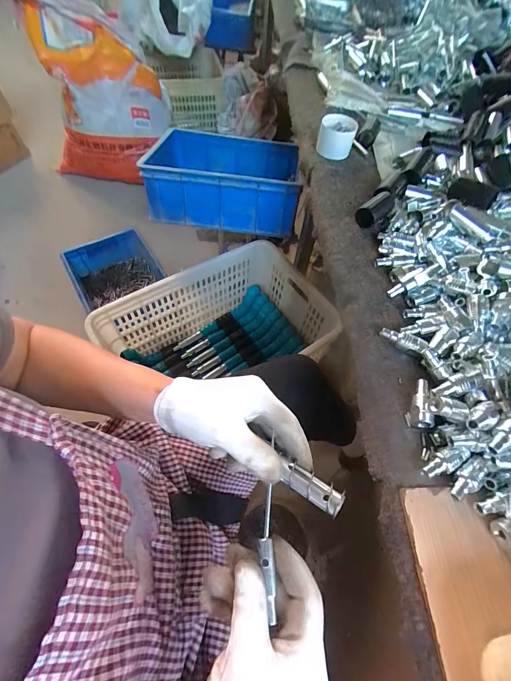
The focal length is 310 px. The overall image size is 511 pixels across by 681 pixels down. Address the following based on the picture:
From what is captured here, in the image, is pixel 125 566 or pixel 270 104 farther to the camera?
pixel 270 104

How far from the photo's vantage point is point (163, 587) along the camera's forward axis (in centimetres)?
27.0

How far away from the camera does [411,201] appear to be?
0.515 meters

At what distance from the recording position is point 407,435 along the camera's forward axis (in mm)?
329

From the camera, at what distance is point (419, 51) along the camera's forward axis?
83.8 cm

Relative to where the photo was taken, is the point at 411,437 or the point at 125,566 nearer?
the point at 125,566

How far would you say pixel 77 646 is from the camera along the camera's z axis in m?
0.159

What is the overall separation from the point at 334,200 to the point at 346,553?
83.2 cm

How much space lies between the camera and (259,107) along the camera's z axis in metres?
1.625

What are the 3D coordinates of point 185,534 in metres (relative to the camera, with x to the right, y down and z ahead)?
(-0.080, 0.224, 0.358)

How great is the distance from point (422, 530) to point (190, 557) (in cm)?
24.5

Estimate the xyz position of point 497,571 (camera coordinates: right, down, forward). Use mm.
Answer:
(211, 202, 271)

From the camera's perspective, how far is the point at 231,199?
2.511 ft

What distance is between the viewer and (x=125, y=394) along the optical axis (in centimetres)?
29.7

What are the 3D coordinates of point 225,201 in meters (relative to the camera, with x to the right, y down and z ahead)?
(-0.074, -0.345, 0.772)

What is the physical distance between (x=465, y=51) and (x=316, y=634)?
1.288 m

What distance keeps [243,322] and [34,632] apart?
0.893 meters

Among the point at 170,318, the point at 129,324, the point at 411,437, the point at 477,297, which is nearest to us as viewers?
the point at 411,437

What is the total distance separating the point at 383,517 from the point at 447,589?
6.7 centimetres

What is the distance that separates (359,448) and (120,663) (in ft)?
2.338

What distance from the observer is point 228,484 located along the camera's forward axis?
1.486ft

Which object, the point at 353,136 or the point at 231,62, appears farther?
the point at 231,62

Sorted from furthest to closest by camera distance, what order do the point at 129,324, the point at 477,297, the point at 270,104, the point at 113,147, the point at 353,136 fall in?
1. the point at 270,104
2. the point at 113,147
3. the point at 129,324
4. the point at 353,136
5. the point at 477,297
